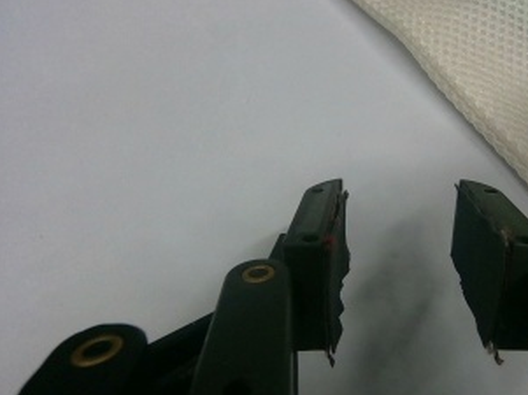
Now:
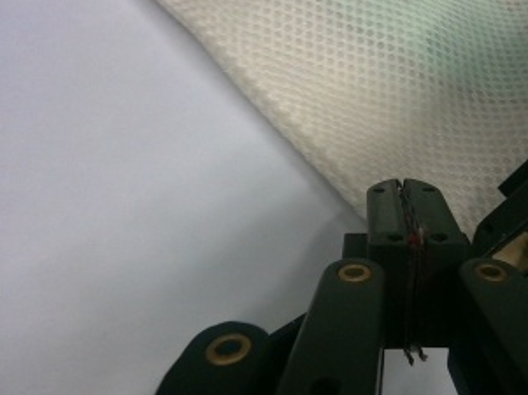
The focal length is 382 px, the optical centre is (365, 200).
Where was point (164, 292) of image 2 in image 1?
[381, 243]
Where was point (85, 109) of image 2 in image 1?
[310, 91]
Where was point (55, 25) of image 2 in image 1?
[285, 25]
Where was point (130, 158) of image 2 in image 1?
[348, 133]
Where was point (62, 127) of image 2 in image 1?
[294, 104]
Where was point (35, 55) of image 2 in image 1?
[273, 47]
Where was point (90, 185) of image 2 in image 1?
[318, 151]
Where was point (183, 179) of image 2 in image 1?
[391, 154]
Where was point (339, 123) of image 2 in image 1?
out of view
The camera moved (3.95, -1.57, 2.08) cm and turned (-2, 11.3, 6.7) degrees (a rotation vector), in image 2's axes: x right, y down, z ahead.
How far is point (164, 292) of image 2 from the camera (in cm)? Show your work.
Match in image 1: (381, 243)
Lens distortion: small
With the camera's turn undone = (381, 243) rotated by (2, -11.3, -6.7) degrees = (310, 232)
Parallax in x = 310 - 164 = 146 px
Pixels from centre = 310 - 365 = -55 px
Depth = (focal length * move right - pixels from centre * move ahead) / parallax = (382 * 3.95 - (-55) * 2.08) / 146 = (1508.9 - (-114.4)) / 146 = 1623.3 / 146 = 11.1 cm
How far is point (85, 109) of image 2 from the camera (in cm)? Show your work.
Match in image 1: (310, 91)
Lens distortion: small
With the camera's turn undone = (310, 91) rotated by (2, -11.3, -6.7) degrees = (215, 82)
Parallax in x = 215 - 85 = 130 px
Pixels from centre = 215 - 365 = -150 px
Depth = (focal length * move right - pixels from centre * move ahead) / parallax = (382 * 3.95 - (-150) * 2.08) / 130 = (1508.9 - (-312)) / 130 = 1820.9 / 130 = 14.0 cm
